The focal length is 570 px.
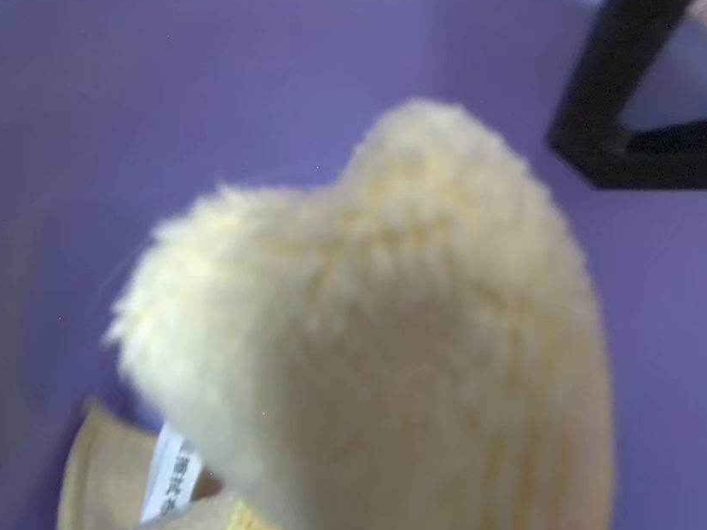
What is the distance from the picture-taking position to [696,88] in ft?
0.270

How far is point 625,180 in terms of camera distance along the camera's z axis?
0.098m

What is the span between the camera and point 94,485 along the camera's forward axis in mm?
195

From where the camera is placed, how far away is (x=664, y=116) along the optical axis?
0.291 feet

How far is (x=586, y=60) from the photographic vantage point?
8.9 centimetres
